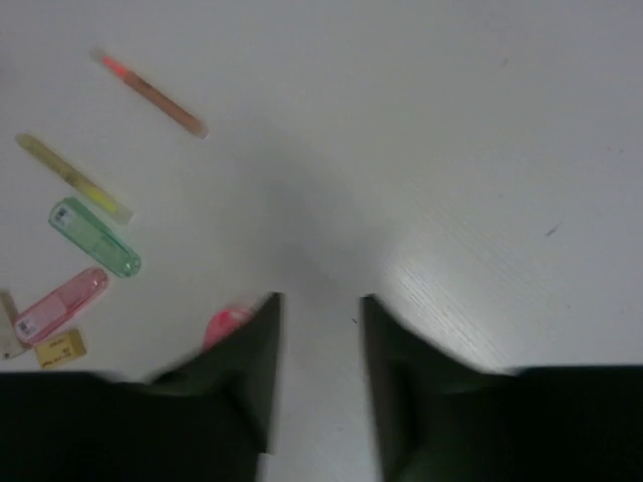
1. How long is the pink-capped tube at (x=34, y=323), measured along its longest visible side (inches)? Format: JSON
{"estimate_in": 3.5}
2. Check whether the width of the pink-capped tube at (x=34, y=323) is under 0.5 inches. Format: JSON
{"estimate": false}
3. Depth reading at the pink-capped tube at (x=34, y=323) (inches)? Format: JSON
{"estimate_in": 12.5}
